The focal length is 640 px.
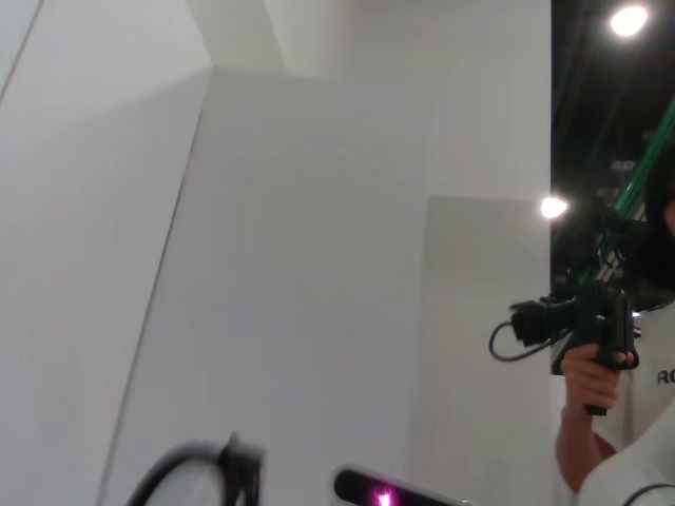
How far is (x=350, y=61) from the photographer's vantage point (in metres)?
2.55

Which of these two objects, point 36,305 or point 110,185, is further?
point 110,185

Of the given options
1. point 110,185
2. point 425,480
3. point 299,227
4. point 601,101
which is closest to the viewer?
point 110,185

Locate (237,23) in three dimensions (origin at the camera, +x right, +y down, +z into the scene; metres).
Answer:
(-0.183, -0.461, 1.280)

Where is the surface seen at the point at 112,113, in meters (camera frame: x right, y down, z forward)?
(-0.274, -0.180, 0.815)

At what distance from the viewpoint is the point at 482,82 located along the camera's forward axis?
241.2 centimetres

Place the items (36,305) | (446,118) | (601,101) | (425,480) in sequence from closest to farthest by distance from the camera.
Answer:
(36,305)
(425,480)
(446,118)
(601,101)

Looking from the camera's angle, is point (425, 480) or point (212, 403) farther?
point (425, 480)

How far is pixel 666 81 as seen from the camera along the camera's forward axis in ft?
13.92

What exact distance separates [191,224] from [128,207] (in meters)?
0.14

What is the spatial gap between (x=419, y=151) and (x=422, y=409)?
1.07 metres

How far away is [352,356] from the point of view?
35.56 inches

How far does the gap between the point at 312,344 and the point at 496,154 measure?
1.56 m

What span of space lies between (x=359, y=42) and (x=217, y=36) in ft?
4.99

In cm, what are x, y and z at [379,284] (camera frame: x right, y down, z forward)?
(7.2, 4.2, 94.9)

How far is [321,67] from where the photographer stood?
2.09 metres

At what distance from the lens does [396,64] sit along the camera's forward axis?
99.00 inches

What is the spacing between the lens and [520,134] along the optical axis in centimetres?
228.5

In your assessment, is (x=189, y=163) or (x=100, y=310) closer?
(x=100, y=310)

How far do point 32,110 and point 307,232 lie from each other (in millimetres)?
436

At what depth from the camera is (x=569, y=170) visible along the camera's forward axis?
5.39 metres

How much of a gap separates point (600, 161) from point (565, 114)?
26.18 inches

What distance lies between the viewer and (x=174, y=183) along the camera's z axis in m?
1.00
